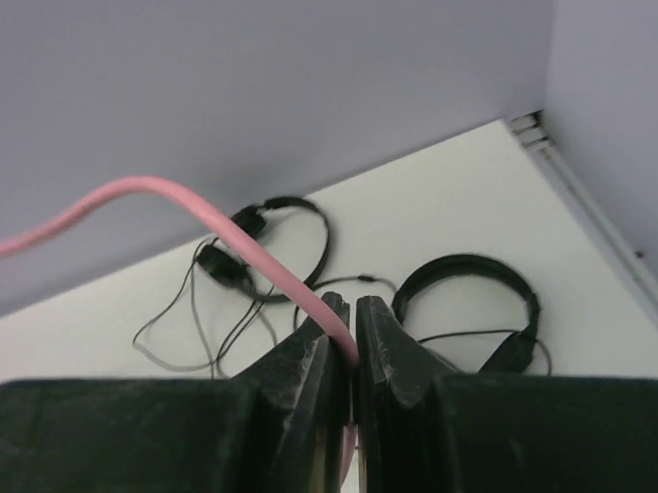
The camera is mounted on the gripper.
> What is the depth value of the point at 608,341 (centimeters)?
45.5
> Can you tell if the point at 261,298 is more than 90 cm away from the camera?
no
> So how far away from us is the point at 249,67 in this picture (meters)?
0.515
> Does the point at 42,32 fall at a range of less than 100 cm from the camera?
yes
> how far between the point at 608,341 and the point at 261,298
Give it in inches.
16.3
